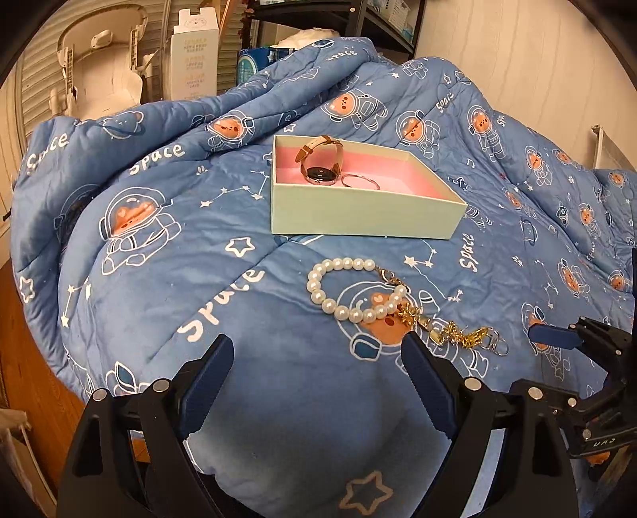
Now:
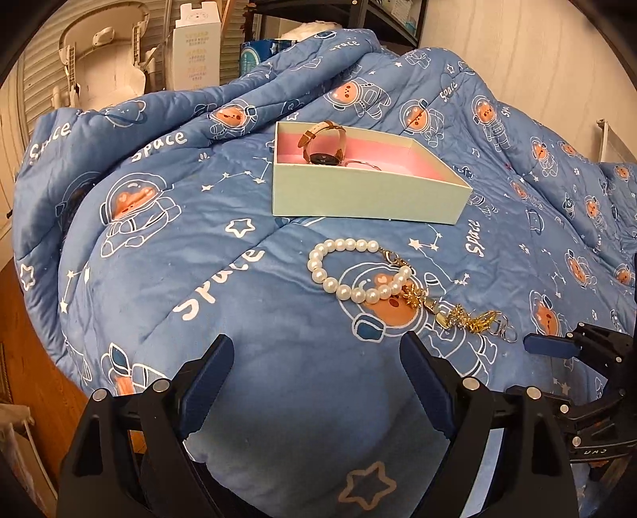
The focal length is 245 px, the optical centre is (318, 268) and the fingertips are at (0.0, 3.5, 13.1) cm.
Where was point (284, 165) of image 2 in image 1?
[282, 185]
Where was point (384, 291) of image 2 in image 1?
[380, 311]
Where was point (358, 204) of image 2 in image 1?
[355, 222]
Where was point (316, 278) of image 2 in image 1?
[315, 299]
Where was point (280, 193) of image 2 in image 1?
[278, 211]
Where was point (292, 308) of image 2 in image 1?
[291, 329]
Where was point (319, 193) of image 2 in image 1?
[316, 212]
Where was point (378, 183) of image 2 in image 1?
[374, 201]
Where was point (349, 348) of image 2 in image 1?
[347, 367]
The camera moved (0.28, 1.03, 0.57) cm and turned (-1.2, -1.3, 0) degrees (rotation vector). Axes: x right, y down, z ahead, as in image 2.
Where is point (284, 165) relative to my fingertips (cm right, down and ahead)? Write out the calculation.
In image 1: (282, 185)
Lens distortion: too large to triangulate
Depth by eye ≈ 16.9 cm
Right of the camera ≈ -2.5 cm
Down from the camera ≈ -7.6 cm
Offset = (right, down, depth) − fingertips = (-2.5, -7.6, 16.9) − (0.0, 3.5, 13.1) = (-2.5, -11.1, 3.8) cm
Between the fingers? no
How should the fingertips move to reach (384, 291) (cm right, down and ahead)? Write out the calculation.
In image 1: (380, 311)
Lens distortion: small
With the camera's turn undone = (380, 311) rotated by (1.2, 1.3, 0) degrees = (386, 306)
Parallax in y = 306 − 291 = 15 px
Pixels from centre = 306 − 268 = 38 px
Depth = (focal length × move down − pixels from centre × move ahead) / parallax = (245 × 1.03 − 38 × 0.57) / 15 = (252.35 − 21.66) / 15 = 230.69 / 15 = 15.4 cm
Right of the camera ≈ 4.3 cm
Down from the camera ≈ 1.5 cm
Offset = (right, down, depth) − fingertips = (4.3, 1.5, 15.4) − (0.0, 3.5, 13.1) = (4.3, -2.0, 2.3) cm
Between the fingers? no
